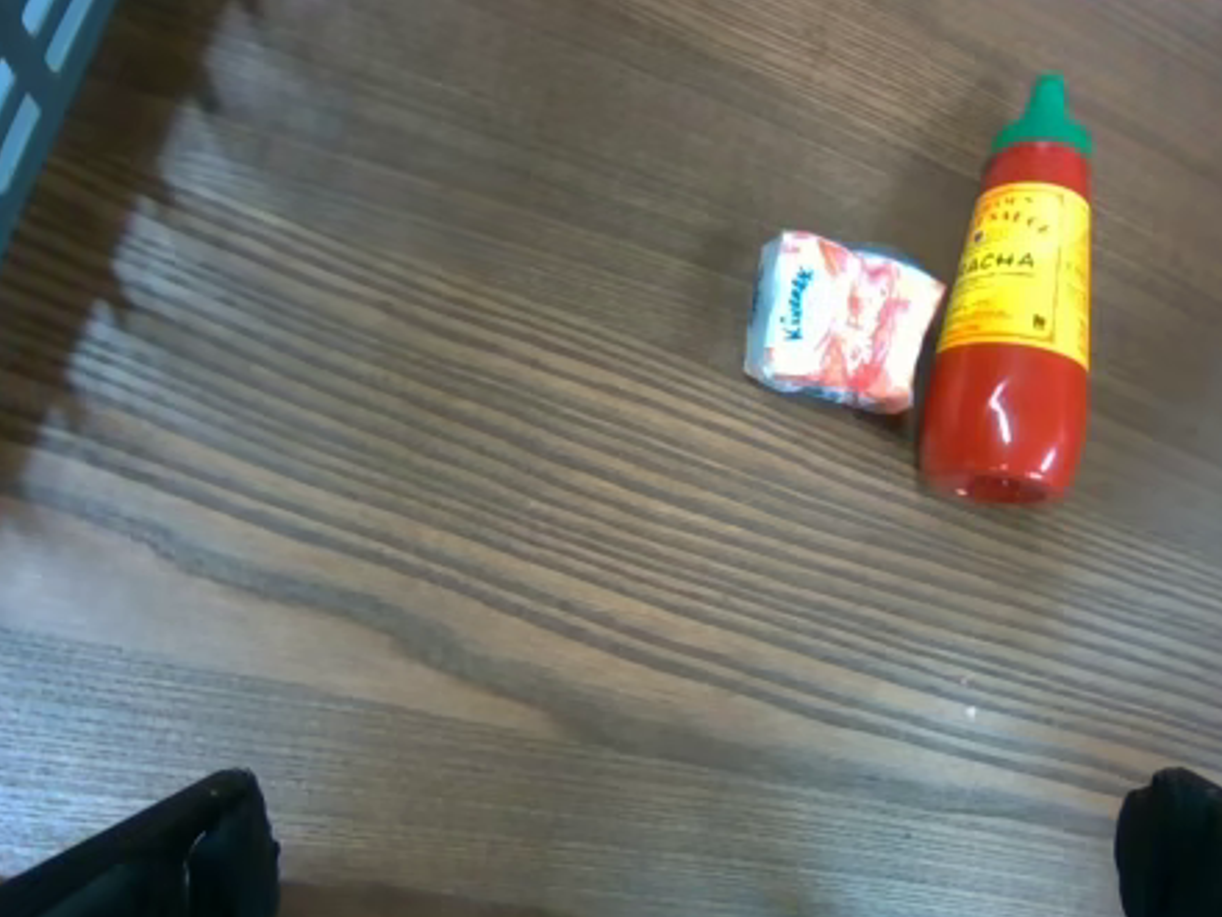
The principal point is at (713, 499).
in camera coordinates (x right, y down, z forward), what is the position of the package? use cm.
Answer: (5.2, -7.4, 33.5)
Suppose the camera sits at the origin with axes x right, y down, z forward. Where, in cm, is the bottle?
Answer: (10.9, -2.5, 33.5)
